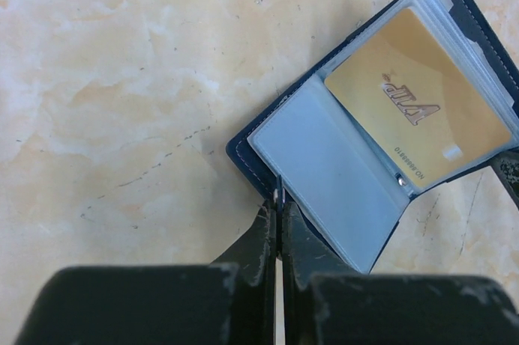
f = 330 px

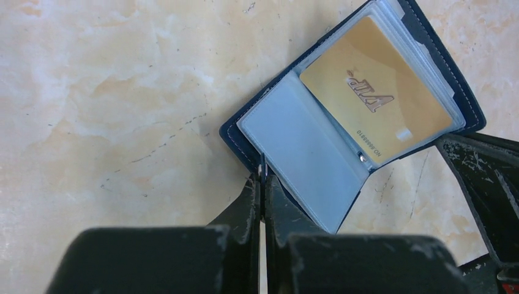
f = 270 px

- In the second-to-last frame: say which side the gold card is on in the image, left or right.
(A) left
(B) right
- (B)
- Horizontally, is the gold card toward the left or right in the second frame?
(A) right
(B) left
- (A)
